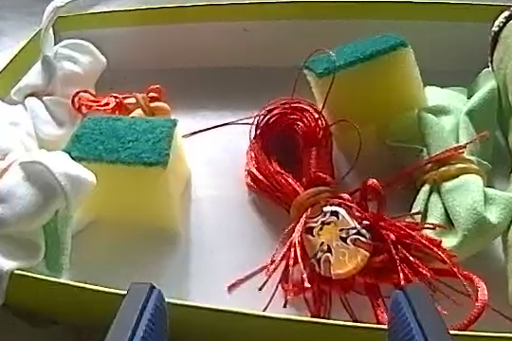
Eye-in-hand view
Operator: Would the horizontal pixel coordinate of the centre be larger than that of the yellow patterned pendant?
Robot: No.
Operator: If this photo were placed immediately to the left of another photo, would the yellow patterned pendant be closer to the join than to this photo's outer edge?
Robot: Yes.
